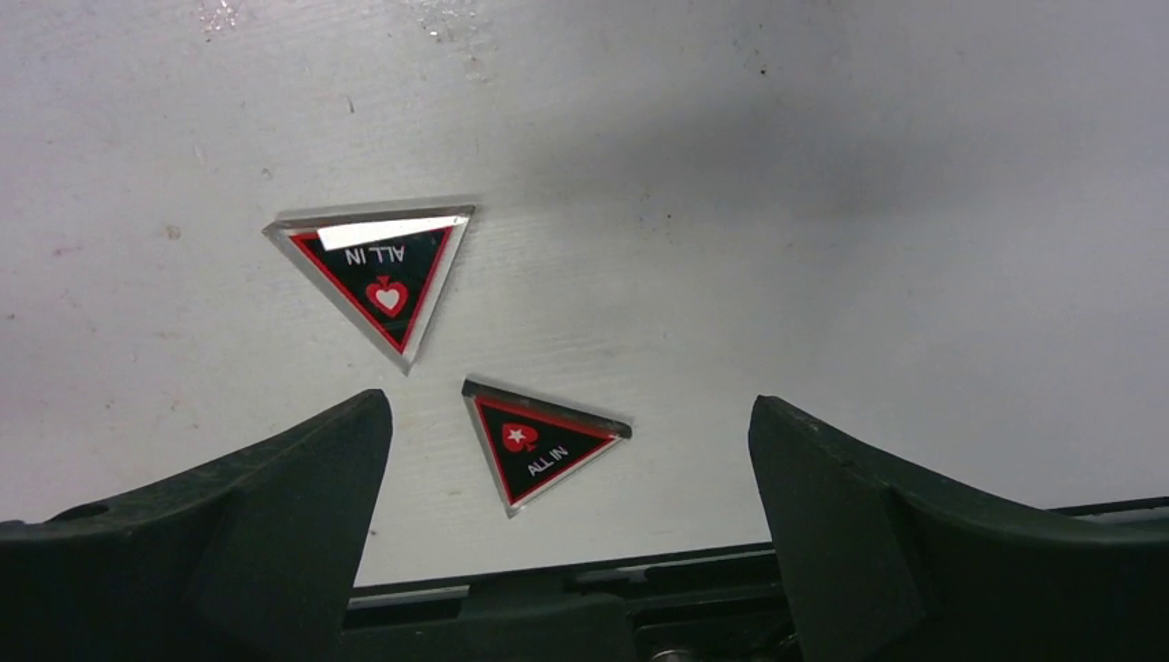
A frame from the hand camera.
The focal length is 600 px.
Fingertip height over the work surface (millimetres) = 75
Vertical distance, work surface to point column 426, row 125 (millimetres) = 0
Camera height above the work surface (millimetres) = 195
